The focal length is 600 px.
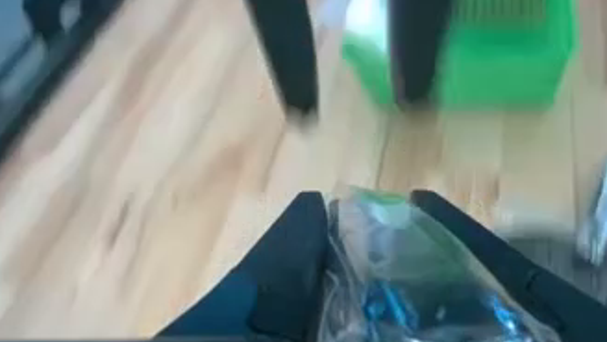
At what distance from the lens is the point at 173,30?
0.581 m

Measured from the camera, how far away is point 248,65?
51.5 centimetres

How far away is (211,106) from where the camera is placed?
492 millimetres

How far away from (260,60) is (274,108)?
0.217 ft

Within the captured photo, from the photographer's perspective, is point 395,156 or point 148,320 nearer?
point 148,320

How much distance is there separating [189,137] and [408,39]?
0.401m

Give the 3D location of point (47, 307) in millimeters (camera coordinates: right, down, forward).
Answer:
(-166, 88, 402)

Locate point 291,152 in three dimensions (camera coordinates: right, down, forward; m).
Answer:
(-0.008, -0.014, 0.437)

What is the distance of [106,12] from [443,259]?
1.993 ft

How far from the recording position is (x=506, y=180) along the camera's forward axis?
1.232ft

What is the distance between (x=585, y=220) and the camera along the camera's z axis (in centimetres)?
34.3

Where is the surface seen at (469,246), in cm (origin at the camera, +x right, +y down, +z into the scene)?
(2.3, 1.0, 8.3)

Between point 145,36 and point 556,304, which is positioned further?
point 145,36

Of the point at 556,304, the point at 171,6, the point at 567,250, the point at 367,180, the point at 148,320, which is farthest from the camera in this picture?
the point at 171,6

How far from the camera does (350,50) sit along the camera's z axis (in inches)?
15.96

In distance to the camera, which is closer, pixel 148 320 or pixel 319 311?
pixel 319 311

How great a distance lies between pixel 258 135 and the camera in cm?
45.7

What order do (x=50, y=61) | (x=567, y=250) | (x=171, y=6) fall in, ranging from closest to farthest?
(x=567, y=250) < (x=50, y=61) < (x=171, y=6)

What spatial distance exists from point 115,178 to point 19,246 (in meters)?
0.082

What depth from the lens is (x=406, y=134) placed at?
42.1cm

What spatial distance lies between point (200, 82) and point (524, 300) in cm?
47.3

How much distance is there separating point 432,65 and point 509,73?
1.012 ft

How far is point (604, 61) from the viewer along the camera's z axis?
41.6cm
